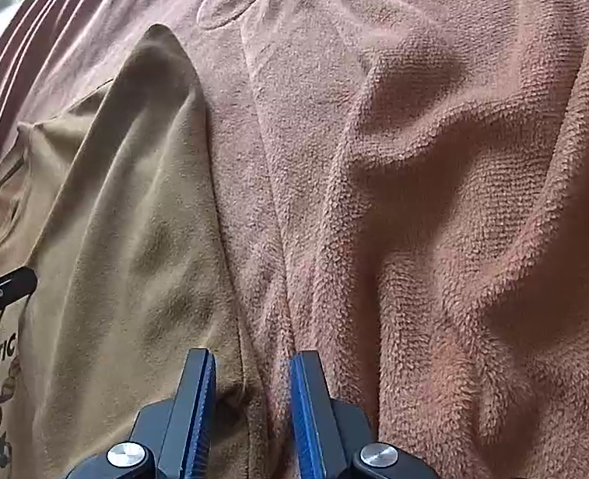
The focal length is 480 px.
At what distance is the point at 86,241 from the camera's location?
219 millimetres

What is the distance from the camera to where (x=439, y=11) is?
18.1cm

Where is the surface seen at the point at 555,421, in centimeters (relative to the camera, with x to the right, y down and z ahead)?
(6.6, 4.5, 10.4)

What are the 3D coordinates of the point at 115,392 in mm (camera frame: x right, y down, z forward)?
(-73, 63, 184)

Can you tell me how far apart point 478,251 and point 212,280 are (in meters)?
0.096

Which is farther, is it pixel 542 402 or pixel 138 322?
pixel 138 322

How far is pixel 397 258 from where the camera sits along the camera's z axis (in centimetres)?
14.9

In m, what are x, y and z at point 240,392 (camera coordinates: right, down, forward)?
(-0.017, 0.049, 0.152)

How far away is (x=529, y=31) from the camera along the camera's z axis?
152mm

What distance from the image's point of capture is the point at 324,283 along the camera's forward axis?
14.7 centimetres

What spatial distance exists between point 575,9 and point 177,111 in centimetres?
19.0

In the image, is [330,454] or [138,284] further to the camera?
[138,284]

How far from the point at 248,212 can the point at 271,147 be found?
0.099 feet

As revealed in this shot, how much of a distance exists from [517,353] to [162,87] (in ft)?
0.692

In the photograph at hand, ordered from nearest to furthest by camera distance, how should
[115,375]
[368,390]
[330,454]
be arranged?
1. [330,454]
2. [368,390]
3. [115,375]

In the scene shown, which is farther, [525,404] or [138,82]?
[138,82]

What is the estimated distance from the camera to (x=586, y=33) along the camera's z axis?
5.54 inches

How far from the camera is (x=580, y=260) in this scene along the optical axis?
0.377 ft

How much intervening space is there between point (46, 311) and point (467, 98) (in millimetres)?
225

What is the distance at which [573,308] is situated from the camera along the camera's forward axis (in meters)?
0.113

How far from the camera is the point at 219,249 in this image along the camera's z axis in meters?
0.188

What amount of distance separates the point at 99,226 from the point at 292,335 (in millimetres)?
115

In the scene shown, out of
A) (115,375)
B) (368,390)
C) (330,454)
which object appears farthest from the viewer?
(115,375)
